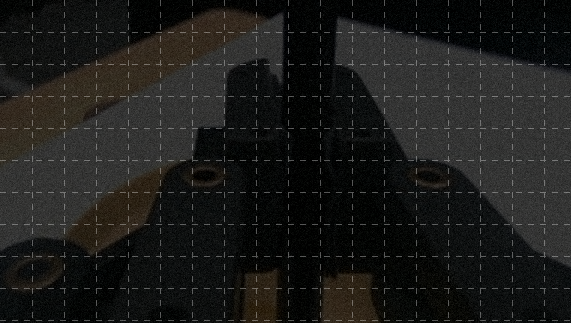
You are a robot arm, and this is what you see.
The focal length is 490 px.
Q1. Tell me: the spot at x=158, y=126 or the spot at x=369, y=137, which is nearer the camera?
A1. the spot at x=369, y=137

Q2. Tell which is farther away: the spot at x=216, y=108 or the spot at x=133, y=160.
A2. the spot at x=216, y=108

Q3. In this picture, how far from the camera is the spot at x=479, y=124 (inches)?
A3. 14.0 in

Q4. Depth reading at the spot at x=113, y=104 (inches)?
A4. 14.5 in

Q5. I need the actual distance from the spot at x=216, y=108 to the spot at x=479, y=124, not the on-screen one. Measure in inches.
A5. 7.4 in

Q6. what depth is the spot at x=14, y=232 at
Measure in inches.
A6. 9.3 in

